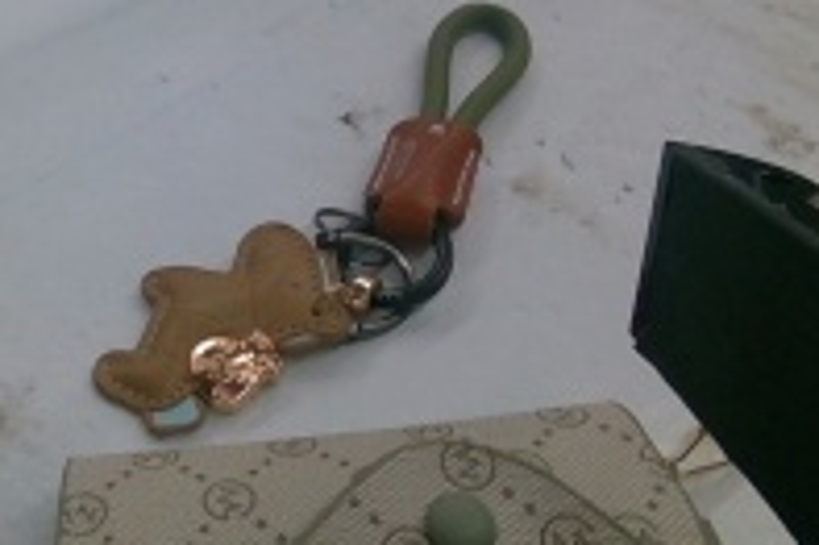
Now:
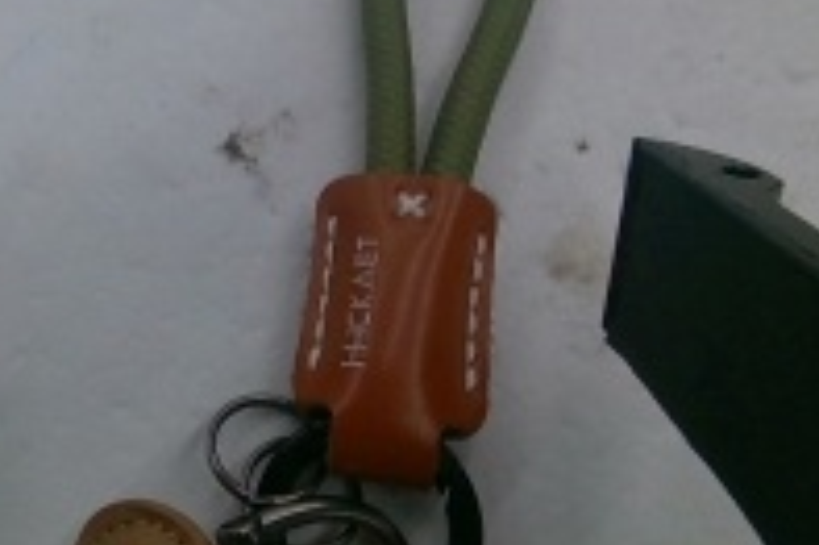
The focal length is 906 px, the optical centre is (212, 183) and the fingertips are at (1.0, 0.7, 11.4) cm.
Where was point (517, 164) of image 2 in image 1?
[503, 144]
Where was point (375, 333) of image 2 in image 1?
[409, 171]
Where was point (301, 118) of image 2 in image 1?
[387, 111]
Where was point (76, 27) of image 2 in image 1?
[270, 62]
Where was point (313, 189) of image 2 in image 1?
[387, 131]
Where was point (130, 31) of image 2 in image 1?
[298, 67]
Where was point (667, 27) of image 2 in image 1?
[598, 100]
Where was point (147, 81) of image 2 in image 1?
[304, 88]
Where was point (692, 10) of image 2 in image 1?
[613, 95]
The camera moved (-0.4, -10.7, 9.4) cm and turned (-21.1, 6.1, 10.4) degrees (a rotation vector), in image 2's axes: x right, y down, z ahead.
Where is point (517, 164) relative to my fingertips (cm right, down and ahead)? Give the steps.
Same point in image 1: (503, 144)
Lens distortion: small
Without the rotation = (503, 144) rotated by (21.1, -6.1, -10.4) degrees = (378, -253)
Disparity in y = -253 - 164 = -417 px
Pixels from centre = -253 - 183 = -436 px
Depth = (focal length * move down - pixels from centre * move ahead) / disparity = (906 * (-10.7) - (-436) * 9.4) / (-417) = (-9694.2 - (-4098.4)) / (-417) = -5595.8 / (-417) = 13.4 cm
Right of the camera = (x - centre x) * depth / focal length = (517 - 212) * 13.4 / 906 = 4.5 cm
Down from the camera = (y - centre y) * depth / focal length = (164 - 183) * 13.4 / 906 = -0.3 cm
Offset = (right, down, depth) - fingertips = (4.5, -0.3, 13.4) - (1.0, 0.7, 11.4) = (3.5, -1.0, 2.0) cm
Between the fingers? no
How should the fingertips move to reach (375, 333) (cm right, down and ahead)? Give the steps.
Same point in image 1: (409, 171)
Lens distortion: small
Without the rotation = (409, 171) rotated by (21.1, -6.1, -10.4) degrees = (284, -206)
Disparity in y = -206 - 333 = -539 px
Pixels from centre = -206 - 183 = -389 px
Depth = (focal length * move down - pixels from centre * move ahead) / disparity = (906 * (-10.7) - (-389) * 9.4) / (-539) = (-9694.2 - (-3656.6)) / (-539) = -6037.6 / (-539) = 11.2 cm
Right of the camera = (x - centre x) * depth / focal length = (375 - 212) * 11.2 / 906 = 2.0 cm
Down from the camera = (y - centre y) * depth / focal length = (333 - 183) * 11.2 / 906 = 1.9 cm
Offset = (right, down, depth) - fingertips = (2.0, 1.9, 11.2) - (1.0, 0.7, 11.4) = (1.0, 1.2, -0.2) cm
Between the fingers? maybe
